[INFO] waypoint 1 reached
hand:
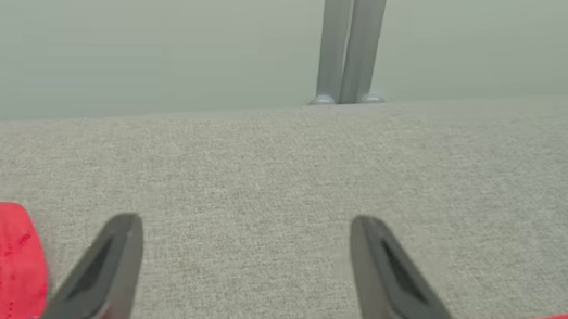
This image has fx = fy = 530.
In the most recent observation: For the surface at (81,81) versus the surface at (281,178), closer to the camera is the surface at (281,178).
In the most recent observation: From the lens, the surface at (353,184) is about 0.295 m away.
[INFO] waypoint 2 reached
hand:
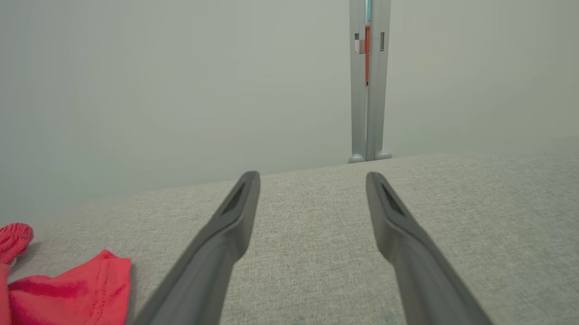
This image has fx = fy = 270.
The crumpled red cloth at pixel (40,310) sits 0.140 m from the camera.
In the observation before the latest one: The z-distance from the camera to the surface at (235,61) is 0.674 m.
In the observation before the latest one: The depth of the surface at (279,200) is 0.277 m.
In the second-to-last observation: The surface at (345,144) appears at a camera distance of 0.342 m.
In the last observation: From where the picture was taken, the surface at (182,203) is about 0.272 m away.
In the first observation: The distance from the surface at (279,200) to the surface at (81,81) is 0.458 m.
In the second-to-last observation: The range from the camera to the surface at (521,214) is 0.281 m.
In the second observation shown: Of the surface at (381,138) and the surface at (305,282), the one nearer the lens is the surface at (305,282).
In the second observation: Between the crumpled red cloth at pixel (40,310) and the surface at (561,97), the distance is 0.942 m.
